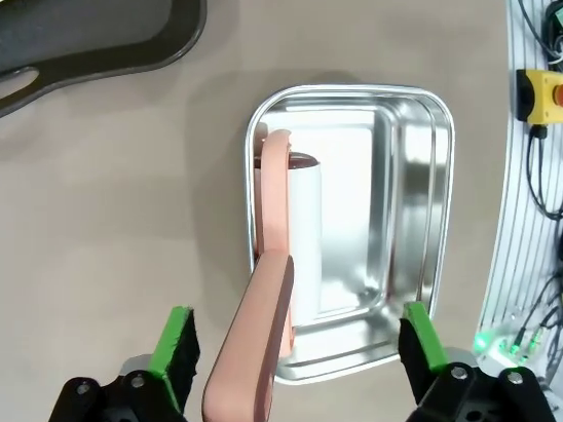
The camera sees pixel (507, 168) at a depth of 19.4 in.
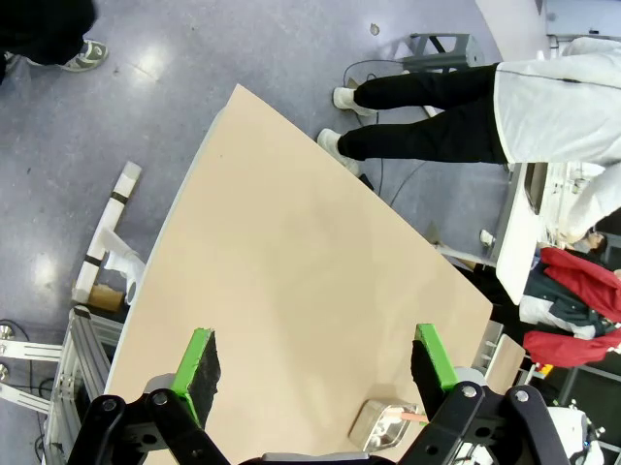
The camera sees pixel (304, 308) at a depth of 20.5 in.
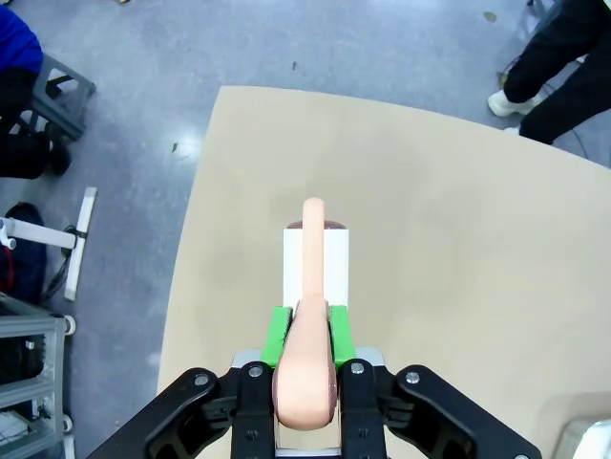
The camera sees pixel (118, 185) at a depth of 52.5 in.
